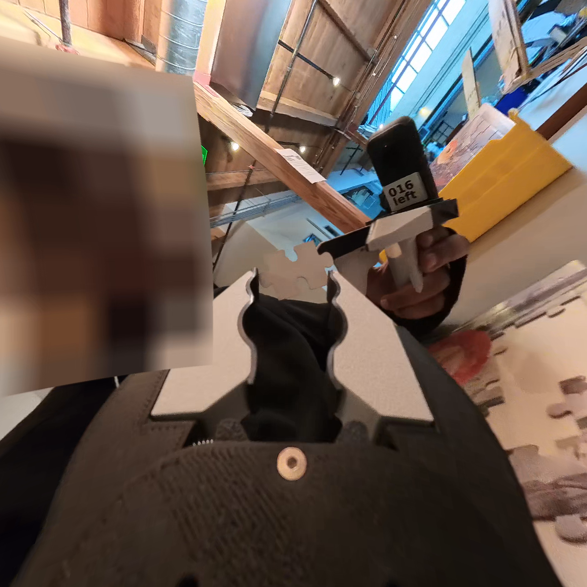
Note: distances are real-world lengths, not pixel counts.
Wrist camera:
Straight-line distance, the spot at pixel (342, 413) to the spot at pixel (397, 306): 190 millimeters.
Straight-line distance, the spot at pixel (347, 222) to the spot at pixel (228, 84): 1647 millimeters.
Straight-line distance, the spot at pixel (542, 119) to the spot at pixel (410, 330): 660 millimeters.
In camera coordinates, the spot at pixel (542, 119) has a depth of 558 millimeters.
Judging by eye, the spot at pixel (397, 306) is 241 millimeters from the camera.
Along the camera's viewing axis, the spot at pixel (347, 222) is 1967 millimeters out.
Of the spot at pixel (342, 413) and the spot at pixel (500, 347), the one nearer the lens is the spot at pixel (342, 413).
